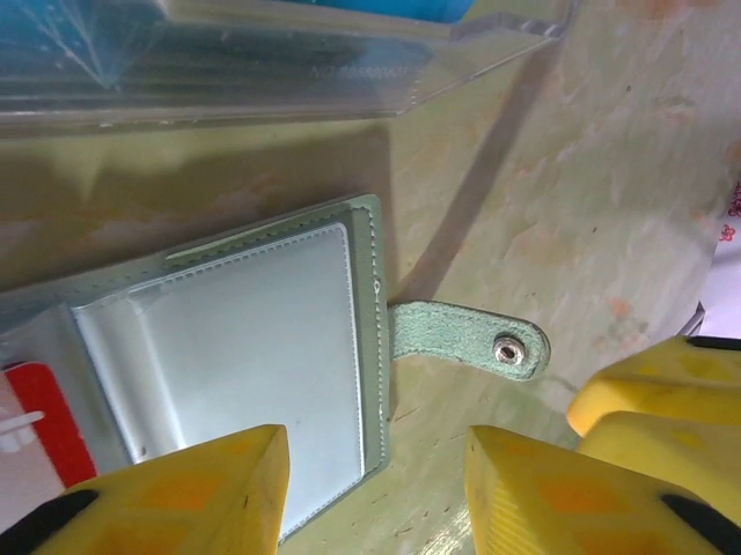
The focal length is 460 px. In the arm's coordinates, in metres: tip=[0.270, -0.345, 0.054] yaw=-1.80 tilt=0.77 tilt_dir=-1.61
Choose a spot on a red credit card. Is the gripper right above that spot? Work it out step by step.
Red credit card: at (38, 428)
Spot straight below the gripper: (290, 358)
Gap right in the image ≈ -0.052 m
Gap up in the image ≈ 0.009 m (measured in the arm's xy plane; from this camera angle, the point appears below the landing spot)
Image right, in the arm's axes = (cos(yaw), sin(yaw)) = (cos(-1.80), sin(-1.80)) = (-0.227, -0.974)
Image up, in the arm's axes = (-sin(yaw), cos(yaw)) = (0.974, -0.227)
Move = gap right × image right + gap up × image up = -0.052 × (-0.227, -0.974) + 0.009 × (0.974, -0.227) = (0.021, 0.049) m
New position = tip + move = (0.270, -0.345) + (0.021, 0.049) = (0.291, -0.296) m
Length of the move = √(0.021² + 0.049²) = 0.053 m
Lined up (within 0.02 m)? 0.053 ≥ 0.02, so no
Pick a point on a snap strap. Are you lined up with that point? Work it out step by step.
Snap strap: at (469, 339)
Spot straight below the gripper: (290, 358)
Gap right in the image ≈ 0.053 m
Gap up in the image ≈ -0.006 m (measured in the arm's xy plane; from this camera angle, the point appears above the landing spot)
Image right, in the arm's axes = (cos(yaw), sin(yaw)) = (cos(-1.80), sin(-1.80)) = (-0.227, -0.974)
Image up, in the arm's axes = (-sin(yaw), cos(yaw)) = (0.974, -0.227)
Move = gap right × image right + gap up × image up = 0.053 × (-0.227, -0.974) + (-0.006) × (0.974, -0.227) = (-0.018, -0.050) m
New position = tip + move = (0.270, -0.345) + (-0.018, -0.050) = (0.252, -0.395) m
Length of the move = √((-0.018)² + (-0.050)²) = 0.053 m
Lined up (within 0.02 m)? 0.053 ≥ 0.02, so no
